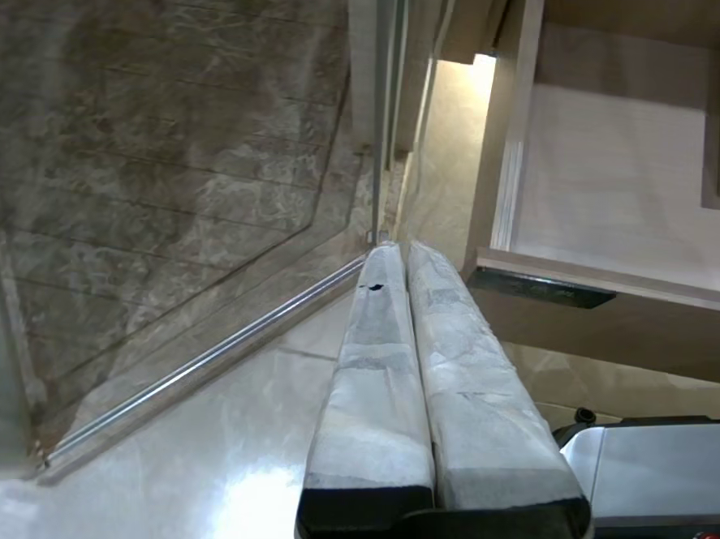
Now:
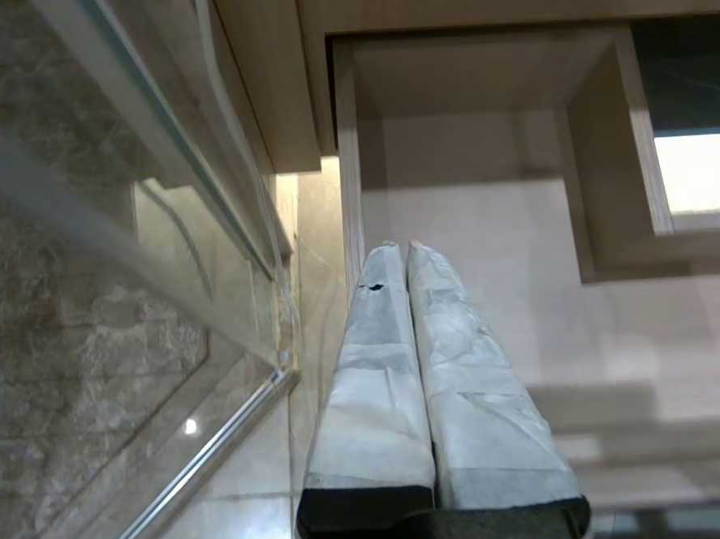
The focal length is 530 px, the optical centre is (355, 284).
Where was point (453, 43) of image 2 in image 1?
out of view
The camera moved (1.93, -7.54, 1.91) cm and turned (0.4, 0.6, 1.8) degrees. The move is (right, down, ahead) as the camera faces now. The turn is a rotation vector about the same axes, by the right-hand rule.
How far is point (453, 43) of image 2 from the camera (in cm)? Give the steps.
In image 1: out of view, so can't triangulate
Estimated depth ≈ 47.1 cm
